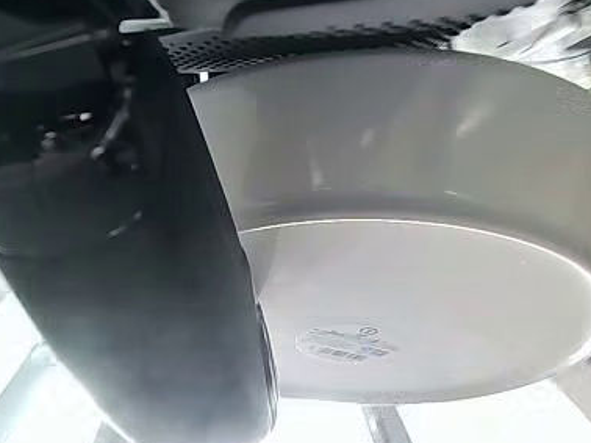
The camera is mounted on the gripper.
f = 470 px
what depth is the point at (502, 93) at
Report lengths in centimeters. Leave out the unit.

11.5

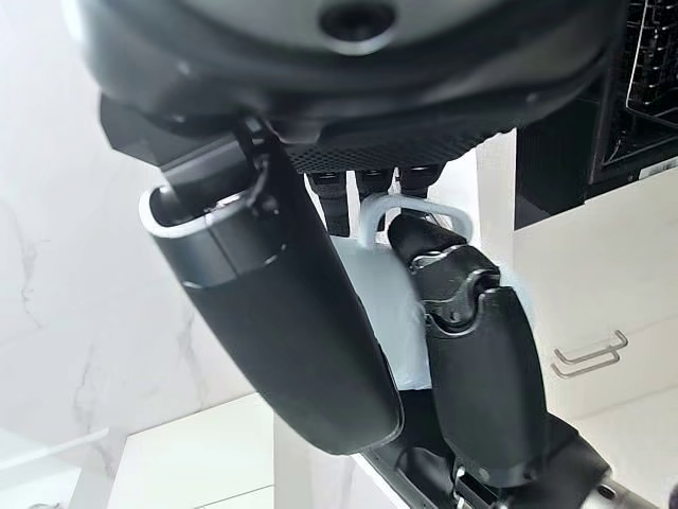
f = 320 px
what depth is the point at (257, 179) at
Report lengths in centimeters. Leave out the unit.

6.3

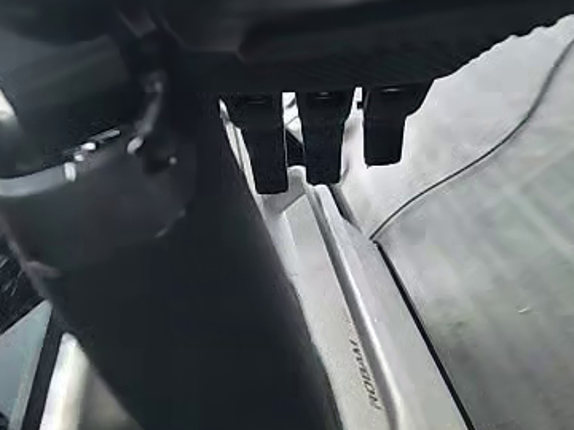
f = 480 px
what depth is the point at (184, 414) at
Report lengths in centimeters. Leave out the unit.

7.6

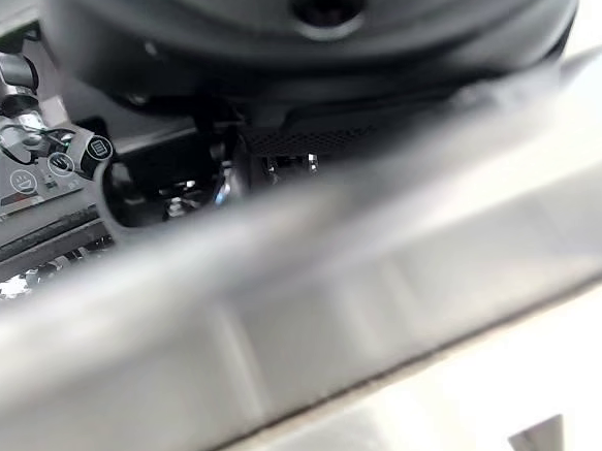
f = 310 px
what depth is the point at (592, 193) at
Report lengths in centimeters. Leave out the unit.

4.1

